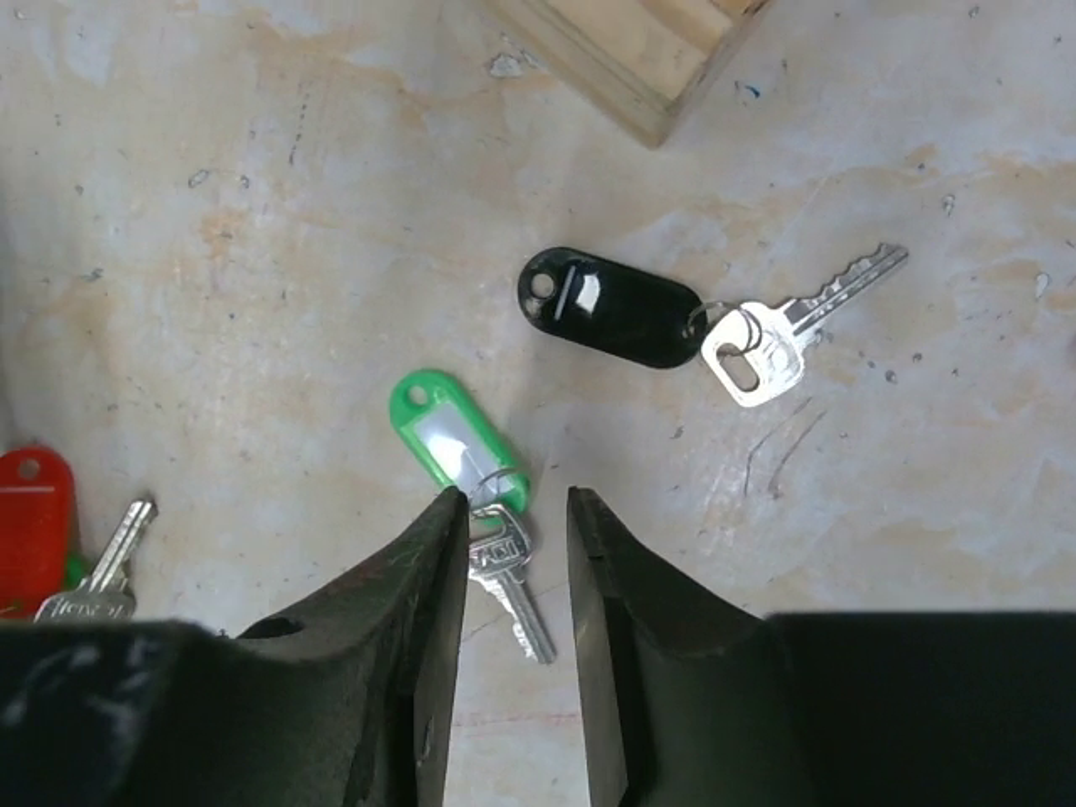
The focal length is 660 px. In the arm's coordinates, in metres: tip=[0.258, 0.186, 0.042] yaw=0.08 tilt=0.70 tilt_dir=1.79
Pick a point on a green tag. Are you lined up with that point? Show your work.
Green tag: at (434, 416)
Where the gripper would land if it went straight down: (537, 462)
Gap right in the image ≈ -0.027 m
Gap up in the image ≈ 0.012 m
Image right, in the arm's axes = (cos(yaw), sin(yaw)) = (cos(0.08), sin(0.08)) = (0.997, 0.080)
Image up, in the arm's axes = (-sin(yaw), cos(yaw)) = (-0.080, 0.997)
Move = gap right * image right + gap up * image up = -0.027 * (0.997, 0.080) + 0.012 * (-0.080, 0.997) = (-0.028, 0.010) m
Target = tip + move = (0.258, 0.186) + (-0.028, 0.010) = (0.230, 0.196) m
Distance to move = sqrt((-0.028)^2 + 0.010^2) = 0.030 m
Lined up (within 0.02 m)? 0.030 >= 0.02, so no
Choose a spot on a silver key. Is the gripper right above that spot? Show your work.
Silver key: at (770, 337)
Where the gripper would land if it went straight down: (537, 462)
Gap right in the image ≈ 0.059 m
Gap up in the image ≈ 0.034 m
Image right, in the arm's axes = (cos(yaw), sin(yaw)) = (cos(0.08), sin(0.08)) = (0.997, 0.080)
Image up, in the arm's axes = (-sin(yaw), cos(yaw)) = (-0.080, 0.997)
Move = gap right * image right + gap up * image up = 0.059 * (0.997, 0.080) + 0.034 * (-0.080, 0.997) = (0.056, 0.039) m
Target = tip + move = (0.258, 0.186) + (0.056, 0.039) = (0.314, 0.225) m
Distance to move = sqrt(0.056^2 + 0.039^2) = 0.068 m
Lined up (within 0.02 m)? 0.068 >= 0.02, so no
